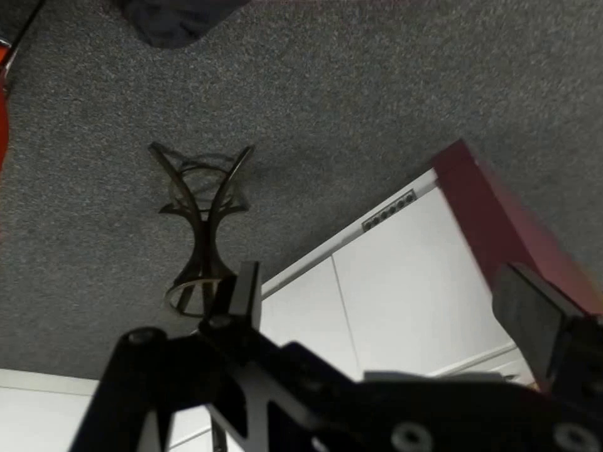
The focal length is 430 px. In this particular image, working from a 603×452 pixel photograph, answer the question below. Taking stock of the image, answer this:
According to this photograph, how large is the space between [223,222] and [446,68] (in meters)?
1.142

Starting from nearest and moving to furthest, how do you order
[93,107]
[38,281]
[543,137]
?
[93,107] < [543,137] < [38,281]

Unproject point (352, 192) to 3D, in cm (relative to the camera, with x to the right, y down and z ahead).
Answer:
(23.9, -15.7, 201.2)

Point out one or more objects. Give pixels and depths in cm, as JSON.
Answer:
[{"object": "dark coat stand", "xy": [205, 242], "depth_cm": 156.0}, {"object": "maroon wall", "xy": [467, 208], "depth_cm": 173.4}]

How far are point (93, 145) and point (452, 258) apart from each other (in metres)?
1.421

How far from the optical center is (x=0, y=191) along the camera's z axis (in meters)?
1.642

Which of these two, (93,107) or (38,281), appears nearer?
(93,107)

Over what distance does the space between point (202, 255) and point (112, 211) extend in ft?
1.905

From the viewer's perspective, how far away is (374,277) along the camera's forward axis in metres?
1.921

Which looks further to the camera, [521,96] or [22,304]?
[22,304]

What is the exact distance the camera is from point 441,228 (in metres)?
1.793

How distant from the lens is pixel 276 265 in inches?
94.28

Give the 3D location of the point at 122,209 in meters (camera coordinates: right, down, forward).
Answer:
(-0.767, -0.071, 1.831)

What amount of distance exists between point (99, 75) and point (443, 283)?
4.661 feet

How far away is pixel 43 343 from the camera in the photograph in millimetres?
2652

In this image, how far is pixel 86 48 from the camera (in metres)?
1.266

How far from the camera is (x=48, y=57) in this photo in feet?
4.168

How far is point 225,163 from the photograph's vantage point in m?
1.729
